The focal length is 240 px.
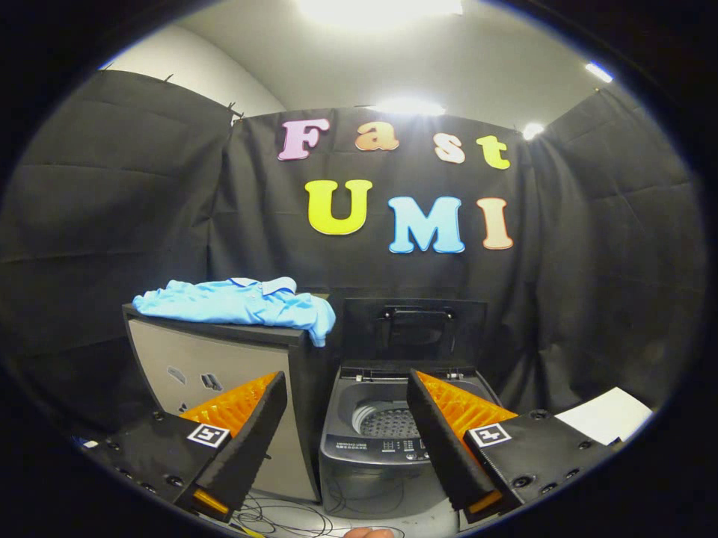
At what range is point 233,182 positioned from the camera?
3.348ft

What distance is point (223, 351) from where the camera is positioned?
12.11 inches

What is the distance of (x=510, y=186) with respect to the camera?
3.533 ft

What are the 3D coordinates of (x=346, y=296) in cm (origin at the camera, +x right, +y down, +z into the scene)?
(-5.6, 14.3, 110.9)

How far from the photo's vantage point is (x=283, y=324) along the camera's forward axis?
0.32 metres

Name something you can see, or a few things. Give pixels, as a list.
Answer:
- pale floor [287,515]

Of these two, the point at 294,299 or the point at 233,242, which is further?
the point at 233,242

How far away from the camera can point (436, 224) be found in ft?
3.59

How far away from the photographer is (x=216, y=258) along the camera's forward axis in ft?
3.26

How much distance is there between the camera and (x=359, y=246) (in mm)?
1131

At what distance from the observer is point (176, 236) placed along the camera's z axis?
0.83m

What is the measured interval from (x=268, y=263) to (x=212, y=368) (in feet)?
2.70

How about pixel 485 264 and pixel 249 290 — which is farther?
pixel 485 264

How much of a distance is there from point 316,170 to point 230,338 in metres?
1.08

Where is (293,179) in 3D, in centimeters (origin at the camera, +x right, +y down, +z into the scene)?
(-32.6, -52.1, 113.1)

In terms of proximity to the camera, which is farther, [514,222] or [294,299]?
[514,222]

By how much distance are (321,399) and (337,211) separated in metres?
0.94

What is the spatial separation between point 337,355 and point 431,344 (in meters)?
0.23
